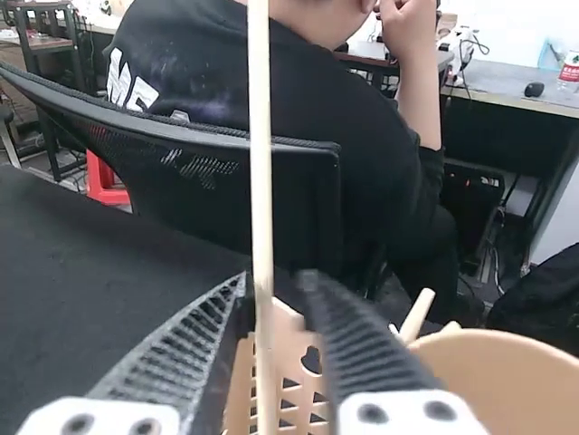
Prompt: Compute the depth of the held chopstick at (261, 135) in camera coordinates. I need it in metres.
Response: roughly 0.135 metres

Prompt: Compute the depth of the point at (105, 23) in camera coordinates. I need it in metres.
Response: roughly 2.108 metres

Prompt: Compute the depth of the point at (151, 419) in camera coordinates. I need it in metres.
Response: roughly 0.071 metres

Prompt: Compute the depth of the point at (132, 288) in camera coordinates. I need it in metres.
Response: roughly 0.377 metres

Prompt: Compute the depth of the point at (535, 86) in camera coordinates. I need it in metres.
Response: roughly 1.416 metres

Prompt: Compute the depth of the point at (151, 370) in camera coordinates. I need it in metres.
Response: roughly 0.087 metres

